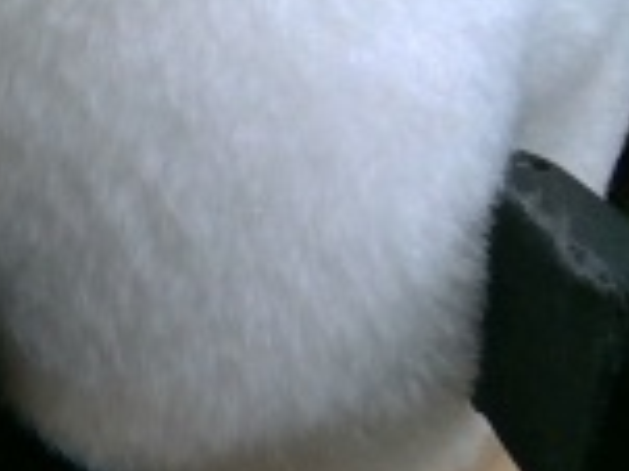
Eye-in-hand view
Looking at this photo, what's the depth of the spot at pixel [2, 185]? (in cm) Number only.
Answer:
7.4
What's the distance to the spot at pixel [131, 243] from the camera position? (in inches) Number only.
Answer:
2.9
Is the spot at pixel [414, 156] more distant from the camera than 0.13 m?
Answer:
No.
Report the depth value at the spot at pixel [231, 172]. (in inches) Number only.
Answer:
2.8
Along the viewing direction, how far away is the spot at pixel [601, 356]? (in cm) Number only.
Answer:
6.8
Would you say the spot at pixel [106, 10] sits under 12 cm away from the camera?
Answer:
Yes.
